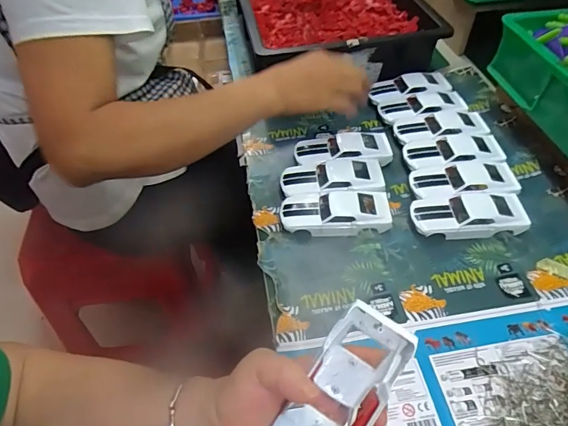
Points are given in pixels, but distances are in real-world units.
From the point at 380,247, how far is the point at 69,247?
0.585 m

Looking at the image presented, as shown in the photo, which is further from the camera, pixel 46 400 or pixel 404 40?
pixel 404 40

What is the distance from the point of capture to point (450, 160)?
52.1 cm

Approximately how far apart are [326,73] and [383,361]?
359 millimetres

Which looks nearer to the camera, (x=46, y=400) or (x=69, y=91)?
(x=46, y=400)

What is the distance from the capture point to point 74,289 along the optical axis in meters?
0.781

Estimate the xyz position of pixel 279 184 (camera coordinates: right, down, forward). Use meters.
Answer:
(-0.005, -0.037, 0.518)

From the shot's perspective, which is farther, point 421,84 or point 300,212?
point 421,84

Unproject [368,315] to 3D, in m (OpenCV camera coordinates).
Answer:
(0.059, 0.072, 0.280)

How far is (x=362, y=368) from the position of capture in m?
0.294

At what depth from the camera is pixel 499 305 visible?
1.354 ft

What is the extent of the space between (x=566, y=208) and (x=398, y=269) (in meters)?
0.232

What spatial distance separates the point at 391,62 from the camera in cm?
64.4

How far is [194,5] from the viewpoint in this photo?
1450 millimetres

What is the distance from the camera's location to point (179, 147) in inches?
16.86

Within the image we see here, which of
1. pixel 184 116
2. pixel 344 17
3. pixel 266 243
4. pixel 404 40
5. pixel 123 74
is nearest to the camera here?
pixel 184 116

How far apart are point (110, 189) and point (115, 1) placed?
26.6 centimetres

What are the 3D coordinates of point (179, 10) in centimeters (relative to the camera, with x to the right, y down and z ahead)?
(-38.3, -74.3, 147.6)

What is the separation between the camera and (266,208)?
51.1 cm

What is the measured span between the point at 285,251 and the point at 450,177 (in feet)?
0.775

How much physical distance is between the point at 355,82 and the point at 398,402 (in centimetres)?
37.2

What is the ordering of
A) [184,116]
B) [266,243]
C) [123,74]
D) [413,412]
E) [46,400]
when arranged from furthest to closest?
[123,74] → [266,243] → [184,116] → [413,412] → [46,400]

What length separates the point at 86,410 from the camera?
0.293m
